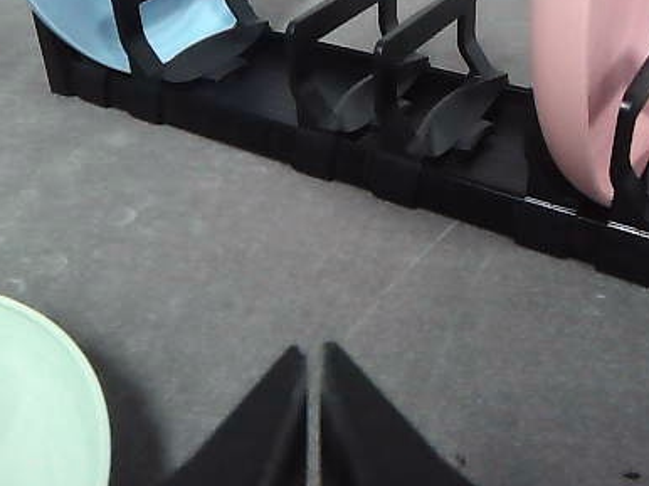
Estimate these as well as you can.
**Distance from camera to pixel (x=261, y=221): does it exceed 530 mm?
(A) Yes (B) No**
B

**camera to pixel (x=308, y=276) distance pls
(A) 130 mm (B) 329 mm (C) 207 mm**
B

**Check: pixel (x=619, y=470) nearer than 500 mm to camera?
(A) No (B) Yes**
B

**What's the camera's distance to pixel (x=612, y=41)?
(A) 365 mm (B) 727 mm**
A

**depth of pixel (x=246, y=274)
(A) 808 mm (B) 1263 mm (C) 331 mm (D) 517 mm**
C

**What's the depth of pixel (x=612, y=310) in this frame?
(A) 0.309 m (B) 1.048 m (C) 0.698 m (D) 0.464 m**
A

